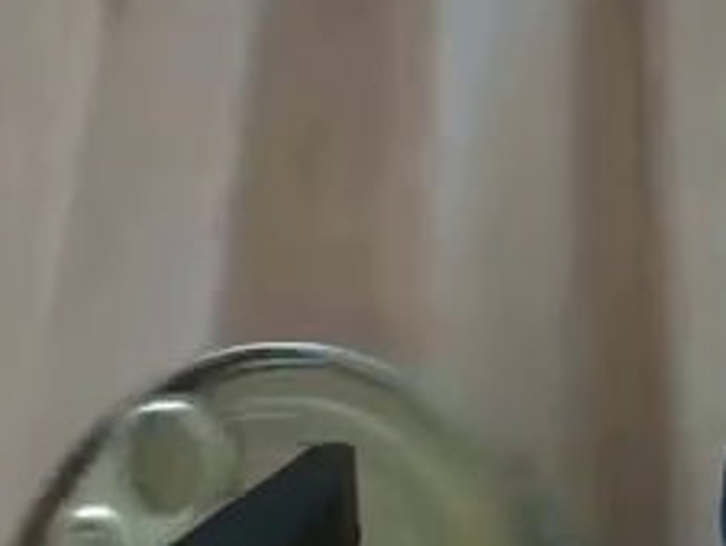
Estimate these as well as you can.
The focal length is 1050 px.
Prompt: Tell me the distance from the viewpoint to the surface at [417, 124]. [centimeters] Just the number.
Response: 19.8

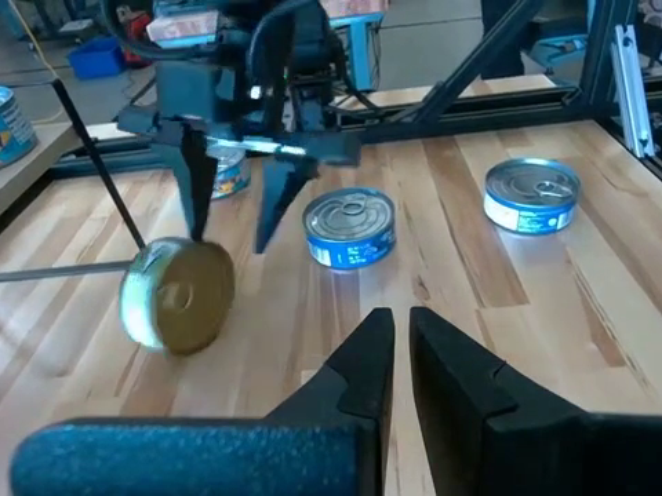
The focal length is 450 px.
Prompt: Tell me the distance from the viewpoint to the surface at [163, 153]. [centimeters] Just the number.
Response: 34.2

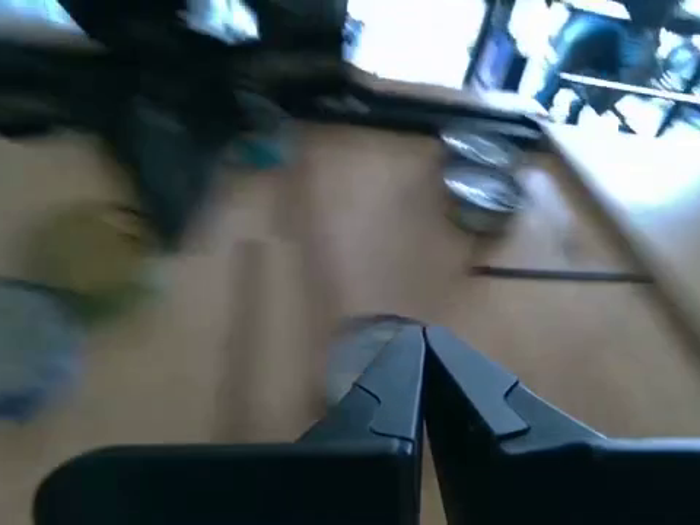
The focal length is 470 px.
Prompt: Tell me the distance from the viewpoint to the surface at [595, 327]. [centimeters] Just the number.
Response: 39.5

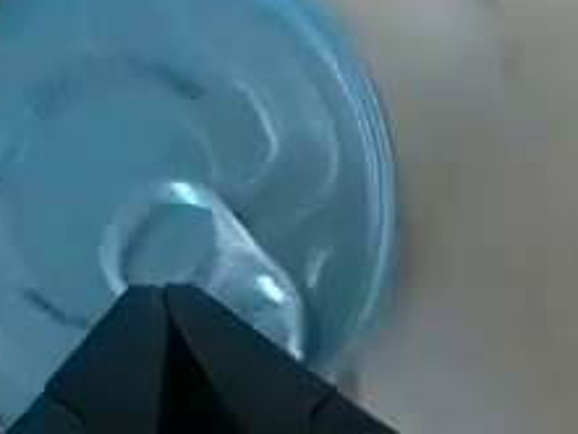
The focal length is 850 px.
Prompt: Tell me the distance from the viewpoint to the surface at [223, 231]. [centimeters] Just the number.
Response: 13.6

